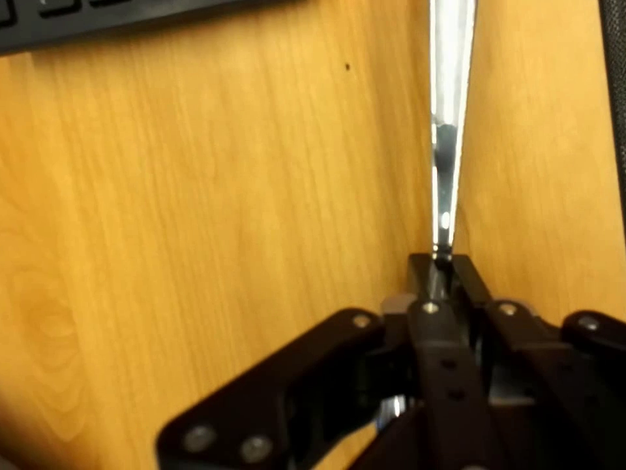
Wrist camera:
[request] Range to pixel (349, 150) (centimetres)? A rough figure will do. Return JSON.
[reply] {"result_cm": 19}
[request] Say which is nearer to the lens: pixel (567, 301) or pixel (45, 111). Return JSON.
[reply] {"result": "pixel (567, 301)"}
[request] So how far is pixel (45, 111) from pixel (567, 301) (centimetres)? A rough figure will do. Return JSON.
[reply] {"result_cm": 23}
